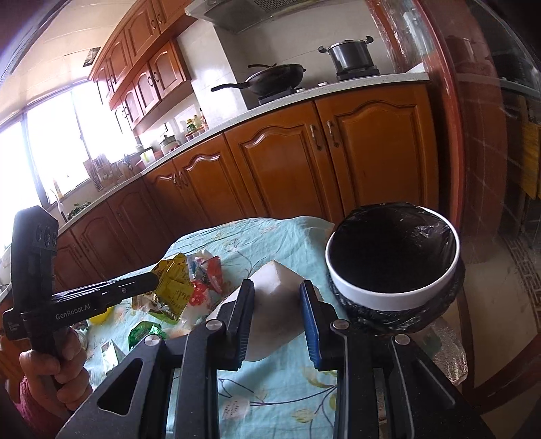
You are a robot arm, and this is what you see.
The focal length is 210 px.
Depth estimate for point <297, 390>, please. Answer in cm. 16.3 centimetres
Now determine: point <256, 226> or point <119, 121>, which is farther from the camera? point <119, 121>
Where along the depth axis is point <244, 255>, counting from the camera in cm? 41.8 centimetres
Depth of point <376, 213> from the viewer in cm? 33.0 centimetres
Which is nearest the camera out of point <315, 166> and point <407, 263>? point <407, 263>
